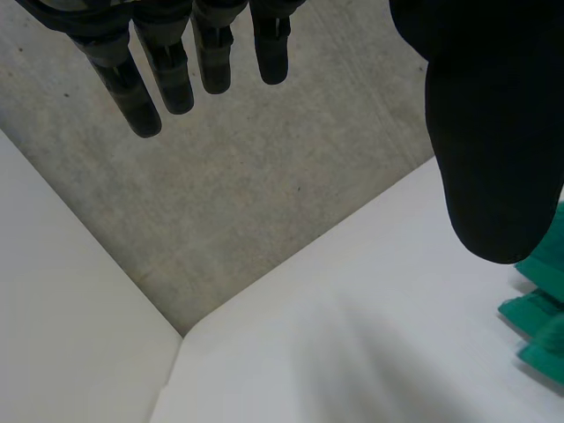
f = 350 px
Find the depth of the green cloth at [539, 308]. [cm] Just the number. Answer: 23.1
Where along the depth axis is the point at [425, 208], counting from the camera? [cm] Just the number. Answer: 48.8
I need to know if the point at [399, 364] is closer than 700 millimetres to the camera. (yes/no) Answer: Yes.
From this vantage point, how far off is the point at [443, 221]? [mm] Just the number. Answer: 426
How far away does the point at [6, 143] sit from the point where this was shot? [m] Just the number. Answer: 0.567
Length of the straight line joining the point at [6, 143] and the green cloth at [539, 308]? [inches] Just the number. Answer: 29.0
